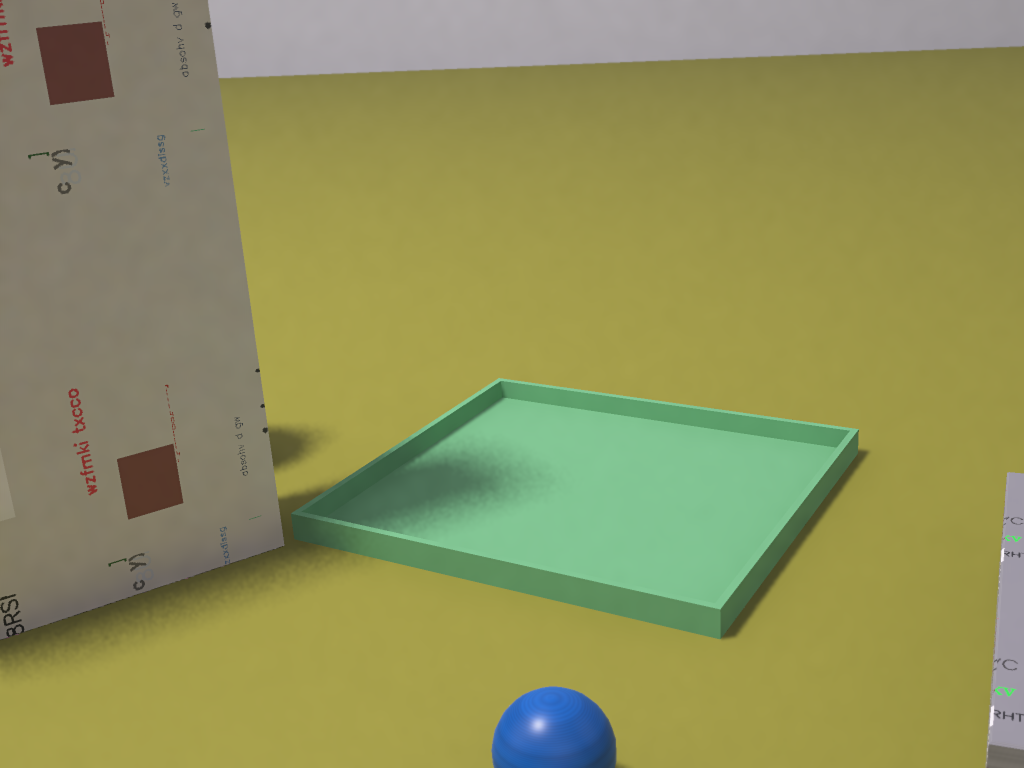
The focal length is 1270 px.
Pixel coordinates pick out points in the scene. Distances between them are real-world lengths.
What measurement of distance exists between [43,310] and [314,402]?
0.276m

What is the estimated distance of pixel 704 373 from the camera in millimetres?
771

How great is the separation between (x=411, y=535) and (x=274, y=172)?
38.74 inches

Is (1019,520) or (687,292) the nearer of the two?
(1019,520)

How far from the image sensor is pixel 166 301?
0.528 meters

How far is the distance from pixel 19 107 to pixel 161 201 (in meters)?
0.065

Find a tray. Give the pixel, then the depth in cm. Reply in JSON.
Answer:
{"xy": [591, 500], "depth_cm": 61.0}

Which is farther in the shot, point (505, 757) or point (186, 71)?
point (186, 71)

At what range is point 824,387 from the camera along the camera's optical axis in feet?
2.419

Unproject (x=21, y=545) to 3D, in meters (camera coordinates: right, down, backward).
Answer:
(-0.202, 0.066, -0.521)

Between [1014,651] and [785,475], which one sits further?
[785,475]

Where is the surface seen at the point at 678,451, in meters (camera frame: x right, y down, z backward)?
(0.086, 0.035, -0.657)

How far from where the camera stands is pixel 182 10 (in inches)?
19.71

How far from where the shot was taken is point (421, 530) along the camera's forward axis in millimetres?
591

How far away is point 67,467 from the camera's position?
1.717ft

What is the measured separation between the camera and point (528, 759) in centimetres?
38.6

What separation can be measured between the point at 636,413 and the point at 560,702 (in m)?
0.324

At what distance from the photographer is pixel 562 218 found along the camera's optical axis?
3.863 feet
